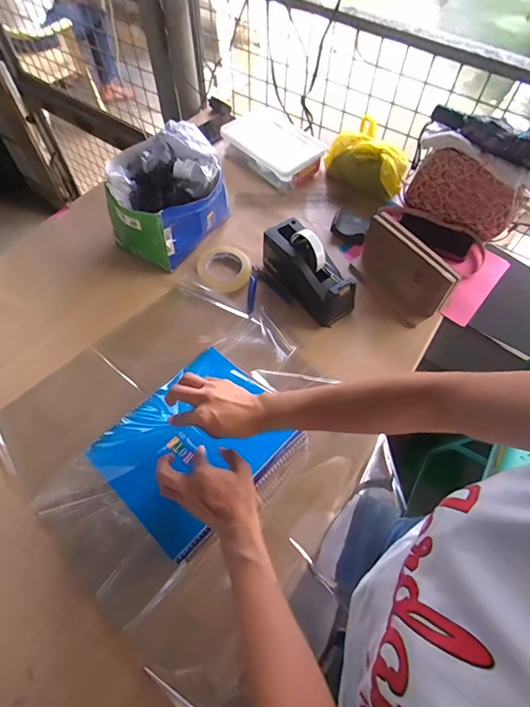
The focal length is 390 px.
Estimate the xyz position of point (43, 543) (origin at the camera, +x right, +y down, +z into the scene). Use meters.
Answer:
(-0.341, 0.292, 0.603)

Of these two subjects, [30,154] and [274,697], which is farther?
[30,154]

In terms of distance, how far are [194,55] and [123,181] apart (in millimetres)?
577

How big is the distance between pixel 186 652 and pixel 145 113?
153.8 centimetres

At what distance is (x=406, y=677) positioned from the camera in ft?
0.724

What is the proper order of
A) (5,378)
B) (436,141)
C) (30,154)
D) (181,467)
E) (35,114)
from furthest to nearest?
(30,154), (35,114), (436,141), (5,378), (181,467)

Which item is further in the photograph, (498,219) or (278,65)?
(278,65)

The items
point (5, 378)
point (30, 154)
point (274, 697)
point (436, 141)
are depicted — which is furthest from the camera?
point (30, 154)

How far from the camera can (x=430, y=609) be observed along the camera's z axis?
24.1 centimetres

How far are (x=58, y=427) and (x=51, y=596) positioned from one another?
26.0 centimetres

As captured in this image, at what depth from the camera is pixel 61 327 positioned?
782mm

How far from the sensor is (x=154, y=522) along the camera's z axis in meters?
0.534

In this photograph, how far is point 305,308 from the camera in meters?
0.783

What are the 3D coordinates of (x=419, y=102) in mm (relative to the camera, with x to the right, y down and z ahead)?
(349, -566, 884)

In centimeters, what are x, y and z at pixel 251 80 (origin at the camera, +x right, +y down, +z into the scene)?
(-3.8, -76.0, 109.4)

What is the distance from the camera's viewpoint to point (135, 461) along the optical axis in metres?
0.558

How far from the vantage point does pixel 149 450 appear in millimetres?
568

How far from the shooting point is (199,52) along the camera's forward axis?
109.0 centimetres

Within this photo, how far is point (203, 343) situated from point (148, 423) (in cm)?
24.6

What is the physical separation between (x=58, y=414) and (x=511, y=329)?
117.7cm

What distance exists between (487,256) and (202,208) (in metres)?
0.633

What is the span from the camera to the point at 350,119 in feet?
3.296

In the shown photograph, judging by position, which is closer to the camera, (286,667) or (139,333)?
(286,667)
